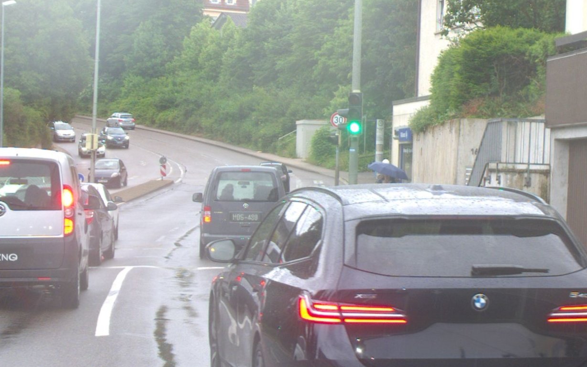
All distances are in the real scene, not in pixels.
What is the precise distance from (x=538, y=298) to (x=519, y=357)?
0.28 metres

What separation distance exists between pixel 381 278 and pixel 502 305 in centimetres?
56

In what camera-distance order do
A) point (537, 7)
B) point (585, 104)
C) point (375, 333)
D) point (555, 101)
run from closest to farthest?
1. point (375, 333)
2. point (585, 104)
3. point (555, 101)
4. point (537, 7)

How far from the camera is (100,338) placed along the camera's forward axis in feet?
51.0

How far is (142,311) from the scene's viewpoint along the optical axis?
736 inches

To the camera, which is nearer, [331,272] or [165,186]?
[331,272]

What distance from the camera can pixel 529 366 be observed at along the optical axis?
7.48 meters

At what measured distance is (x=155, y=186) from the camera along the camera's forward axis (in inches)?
3104

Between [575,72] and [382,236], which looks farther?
[575,72]

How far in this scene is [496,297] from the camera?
24.3 feet

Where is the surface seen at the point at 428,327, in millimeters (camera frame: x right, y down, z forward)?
(611, 644, 7407)

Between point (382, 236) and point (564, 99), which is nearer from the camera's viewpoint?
point (382, 236)

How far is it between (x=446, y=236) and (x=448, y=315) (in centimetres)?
35

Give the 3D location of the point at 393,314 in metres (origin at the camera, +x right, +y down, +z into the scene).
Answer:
(0.45, 0.59, 7.38)

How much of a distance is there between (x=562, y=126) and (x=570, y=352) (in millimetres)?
22750

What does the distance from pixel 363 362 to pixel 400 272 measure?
1.41ft

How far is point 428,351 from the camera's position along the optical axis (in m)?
7.45

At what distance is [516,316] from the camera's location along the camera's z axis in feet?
24.4

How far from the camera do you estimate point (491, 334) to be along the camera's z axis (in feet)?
24.5

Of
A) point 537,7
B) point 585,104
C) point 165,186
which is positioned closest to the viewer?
point 585,104

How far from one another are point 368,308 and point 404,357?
0.27 m

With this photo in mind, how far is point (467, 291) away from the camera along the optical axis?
24.4ft

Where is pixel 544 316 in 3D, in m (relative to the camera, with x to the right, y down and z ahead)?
(1.13, 0.60, 7.41)
